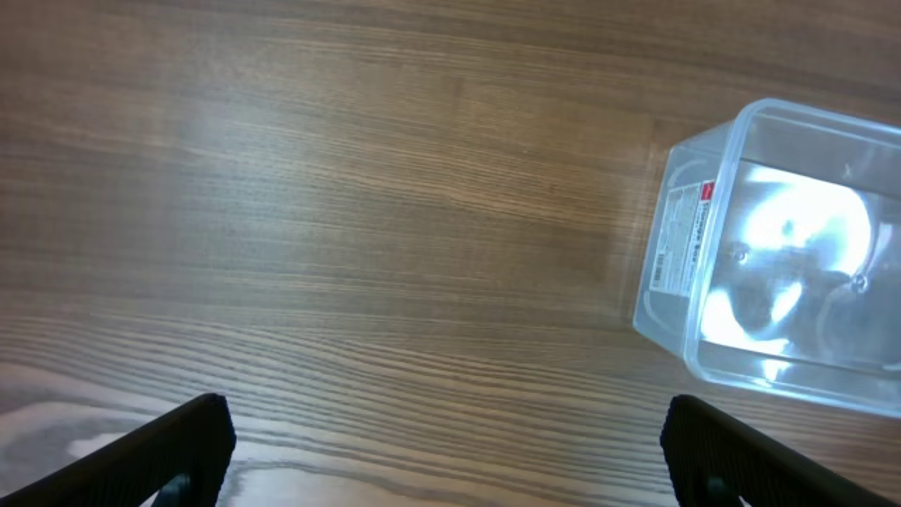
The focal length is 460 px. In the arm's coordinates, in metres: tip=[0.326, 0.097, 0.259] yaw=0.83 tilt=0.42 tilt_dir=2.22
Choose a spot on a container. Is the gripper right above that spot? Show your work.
Container: at (767, 303)
Going straight down, the gripper lands at: (423, 281)
Error right in the picture ~ 0.302 m
Error up in the picture ~ -0.019 m
Picture right, in the arm's axes = (cos(yaw), sin(yaw)) = (cos(0.83), sin(0.83)) = (0.675, 0.738)
Picture up, in the arm's axes = (-sin(yaw), cos(yaw)) = (-0.738, 0.675)
Move = error right * picture right + error up * picture up = 0.302 * (0.675, 0.738) + (-0.019) * (-0.738, 0.675) = (0.218, 0.210) m
Target = tip + move = (0.326, 0.097) + (0.218, 0.210) = (0.544, 0.307) m
Distance to move = sqrt(0.218**2 + 0.210**2) = 0.303 m
Lined up (within 0.02 m)? 0.303 >= 0.02, so no
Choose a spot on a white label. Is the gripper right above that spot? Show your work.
White label: at (686, 210)
Going straight down, the gripper lands at: (423, 281)
Error right in the picture ~ 0.191 m
Error up in the picture ~ 0.058 m
Picture right, in the arm's axes = (cos(yaw), sin(yaw)) = (cos(0.83), sin(0.83)) = (0.675, 0.738)
Picture up, in the arm's axes = (-sin(yaw), cos(yaw)) = (-0.738, 0.675)
Move = error right * picture right + error up * picture up = 0.191 * (0.675, 0.738) + 0.058 * (-0.738, 0.675) = (0.086, 0.180) m
Target = tip + move = (0.326, 0.097) + (0.086, 0.180) = (0.412, 0.277) m
Distance to move = sqrt(0.086**2 + 0.180**2) = 0.199 m
Lined up (within 0.02 m)? 0.199 >= 0.02, so no
